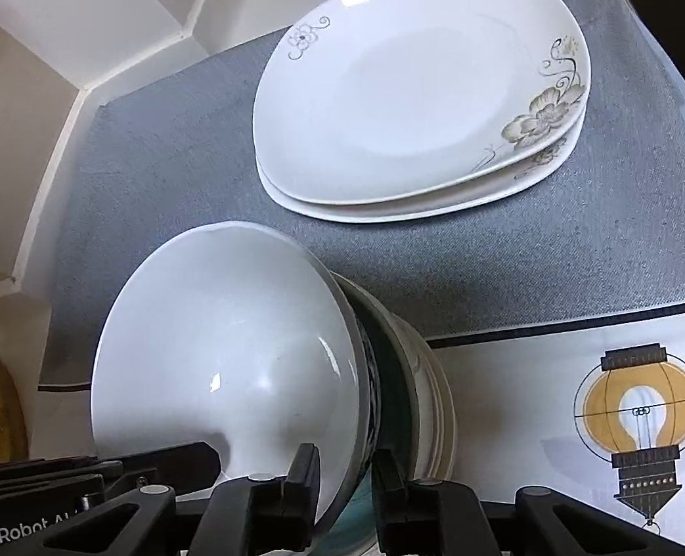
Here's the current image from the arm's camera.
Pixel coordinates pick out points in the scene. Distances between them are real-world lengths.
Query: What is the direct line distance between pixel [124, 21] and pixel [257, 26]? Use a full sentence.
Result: Taking depth into account, pixel [124, 21] and pixel [257, 26] are 13.4 cm apart.
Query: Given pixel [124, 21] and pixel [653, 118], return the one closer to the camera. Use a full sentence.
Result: For pixel [124, 21] versus pixel [653, 118], closer to the camera is pixel [653, 118].
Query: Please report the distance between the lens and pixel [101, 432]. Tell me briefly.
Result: In camera coordinates, pixel [101, 432] has a depth of 16.2 cm.
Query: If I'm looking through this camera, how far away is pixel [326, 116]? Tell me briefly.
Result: The depth of pixel [326, 116] is 31.8 cm.
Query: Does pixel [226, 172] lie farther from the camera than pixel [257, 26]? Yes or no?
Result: no
